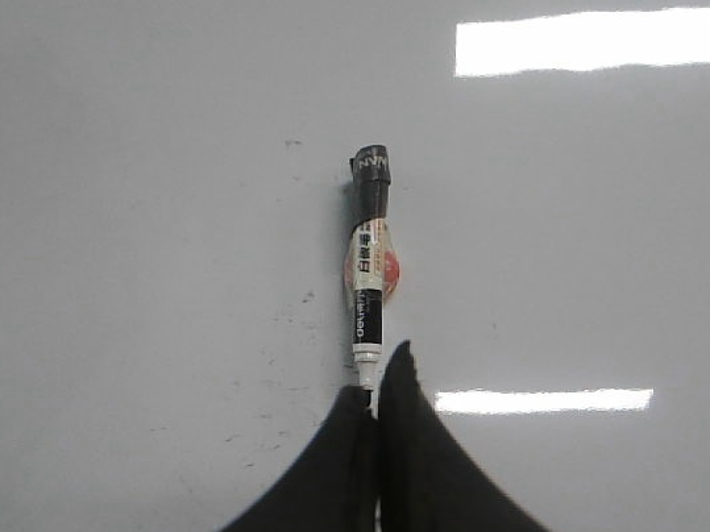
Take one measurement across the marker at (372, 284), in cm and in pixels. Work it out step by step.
Actual span ≈ 12.8 cm
Opposite edges: (372, 146), (372, 391)
Apparent span = 391 − 146 = 245 px
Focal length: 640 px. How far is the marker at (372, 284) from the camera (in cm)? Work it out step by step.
Distance from the camera = focal length × actual span / apparent span = 640 × 12.8 / 245 = 33.4 cm
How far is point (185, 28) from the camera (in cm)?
38.6
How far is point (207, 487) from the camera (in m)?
0.326
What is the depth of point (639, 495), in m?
0.323
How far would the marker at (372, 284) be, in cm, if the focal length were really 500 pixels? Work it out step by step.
Distance from the camera = focal length × actual span / apparent span = 500 × 12.8 / 245 = 26.1 cm
